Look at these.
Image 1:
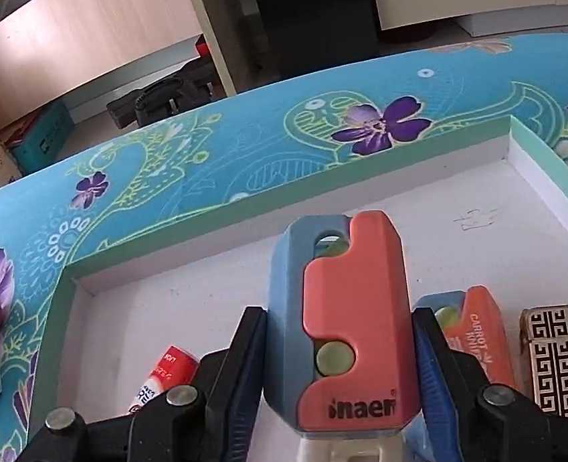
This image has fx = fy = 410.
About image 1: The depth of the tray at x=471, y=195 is 21.0 centimeters.
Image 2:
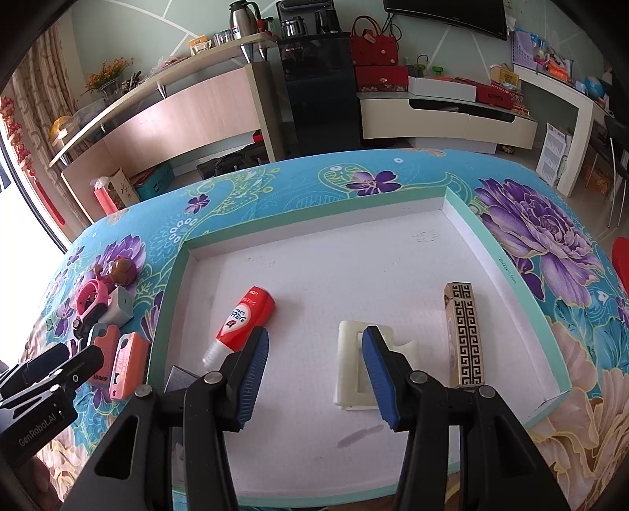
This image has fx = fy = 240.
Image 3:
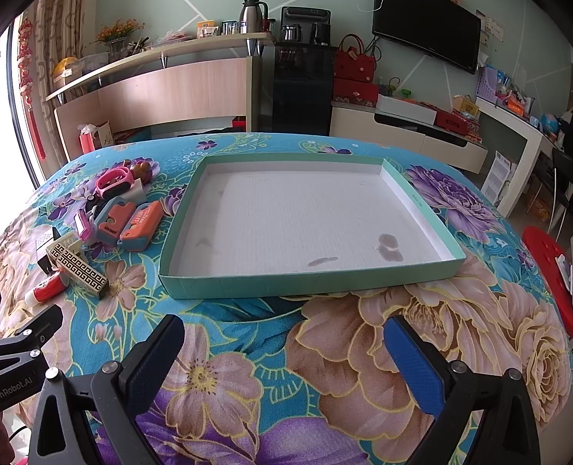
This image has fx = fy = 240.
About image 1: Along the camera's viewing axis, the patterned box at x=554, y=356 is 12.4 centimeters out.
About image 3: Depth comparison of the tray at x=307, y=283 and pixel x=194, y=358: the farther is the tray at x=307, y=283.
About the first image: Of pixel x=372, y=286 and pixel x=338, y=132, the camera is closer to pixel x=372, y=286.
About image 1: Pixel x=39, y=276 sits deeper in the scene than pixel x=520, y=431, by 22.4 centimeters.
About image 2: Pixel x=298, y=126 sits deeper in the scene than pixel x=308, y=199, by 76.5 centimeters.
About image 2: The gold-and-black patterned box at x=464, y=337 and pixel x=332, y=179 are 24.3 centimeters apart.
